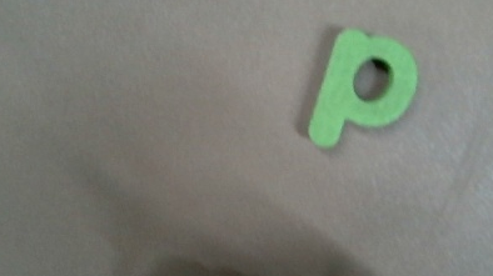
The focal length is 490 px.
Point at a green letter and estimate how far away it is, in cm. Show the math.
Position in the image: (339, 105)
Opposite edges: (323, 83), (406, 108)
Span in pixels = √((406 - 323)² + (108 - 83)²) = 87 px
Real span ≈ 2.3 cm
Depth = focal length × real span / span in pixels = 490 × 2.3 / 87 = 13.0 cm
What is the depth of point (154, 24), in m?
0.13
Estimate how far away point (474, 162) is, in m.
0.14
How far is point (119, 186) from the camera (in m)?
0.14
